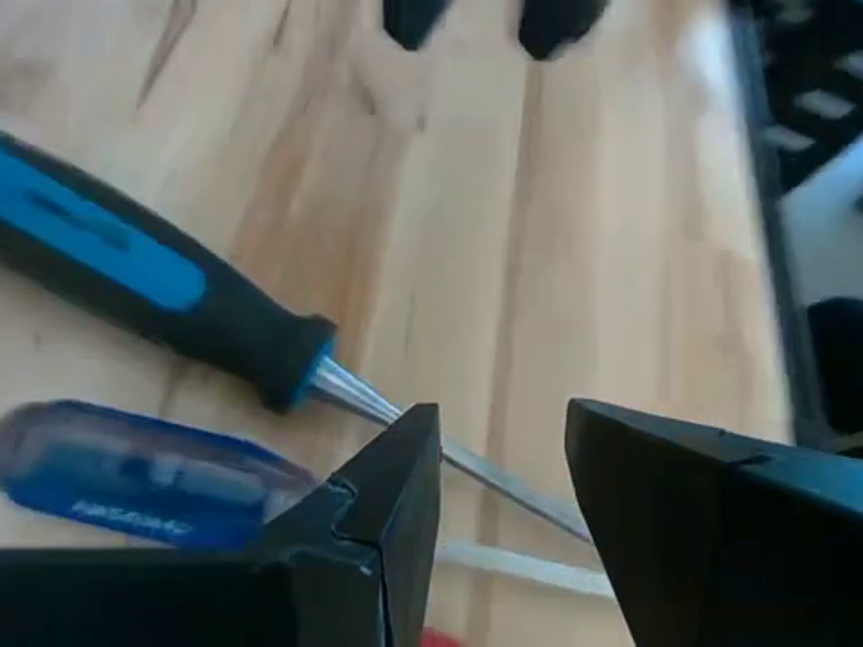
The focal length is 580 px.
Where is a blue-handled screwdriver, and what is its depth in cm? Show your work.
Pixel: (53, 221)
Edges: (137, 332), (190, 238)
Span in pixels = √((190 - 137)² + (332 - 238)²) = 108 px
Actual span ≈ 3.1 cm
Distance from the camera = focal length · actual span / span in pixels = 580 · 3.1 / 108 = 16.6 cm
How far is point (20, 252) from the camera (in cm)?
15.8
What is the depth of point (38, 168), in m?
0.159
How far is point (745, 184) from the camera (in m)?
0.322
